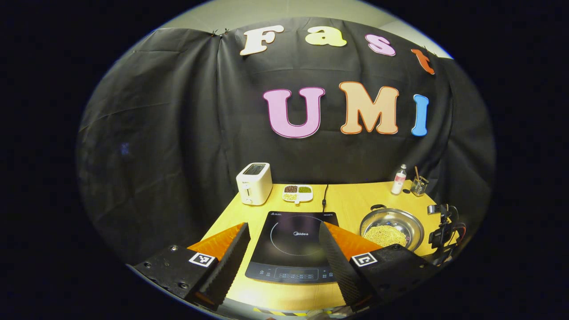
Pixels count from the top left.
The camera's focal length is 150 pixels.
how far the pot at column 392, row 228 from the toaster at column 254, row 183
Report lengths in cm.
60.6 cm
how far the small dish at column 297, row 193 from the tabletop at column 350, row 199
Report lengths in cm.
27.3 cm
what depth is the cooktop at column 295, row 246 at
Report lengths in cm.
35.3 cm
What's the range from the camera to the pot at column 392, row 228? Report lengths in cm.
36.9 cm
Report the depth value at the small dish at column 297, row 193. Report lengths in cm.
70.3 cm
